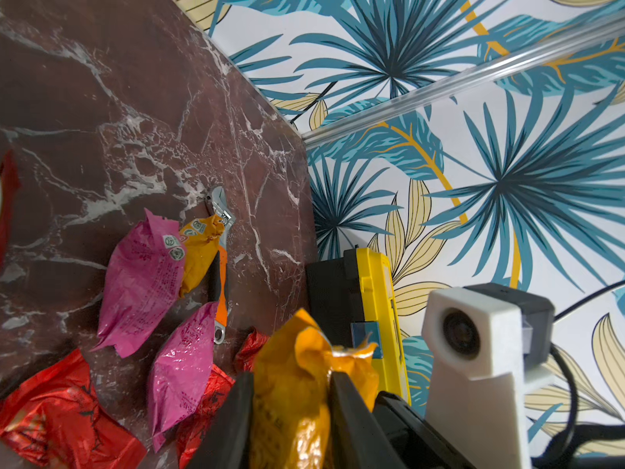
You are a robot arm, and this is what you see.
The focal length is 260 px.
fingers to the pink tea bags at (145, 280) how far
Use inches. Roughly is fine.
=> Around 7 inches to the pink tea bags at (145, 280).
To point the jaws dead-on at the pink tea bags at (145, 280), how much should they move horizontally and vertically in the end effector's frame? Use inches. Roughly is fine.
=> In the end effector's frame, pointing the fingers straight at the pink tea bags at (145, 280) calls for a shift of 5 inches left and 2 inches down.
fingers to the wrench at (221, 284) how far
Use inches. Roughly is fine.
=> Around 11 inches to the wrench at (221, 284).
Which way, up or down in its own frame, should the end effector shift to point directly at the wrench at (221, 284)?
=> For pointing at the wrench at (221, 284), the required vertical shift in the gripper frame is down.
